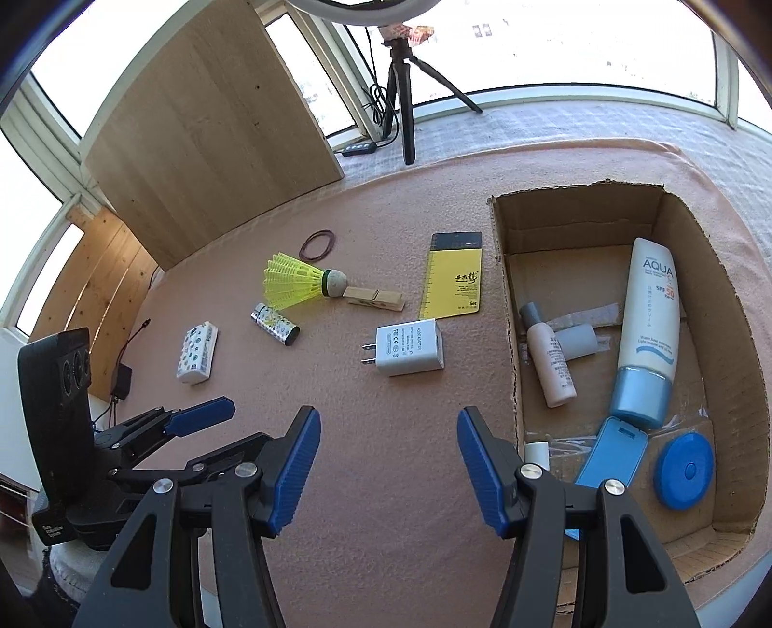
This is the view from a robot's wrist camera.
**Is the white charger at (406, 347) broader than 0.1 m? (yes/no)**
No.

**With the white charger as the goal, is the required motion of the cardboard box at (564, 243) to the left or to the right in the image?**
Left.

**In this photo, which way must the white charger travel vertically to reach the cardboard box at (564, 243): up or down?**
Up.

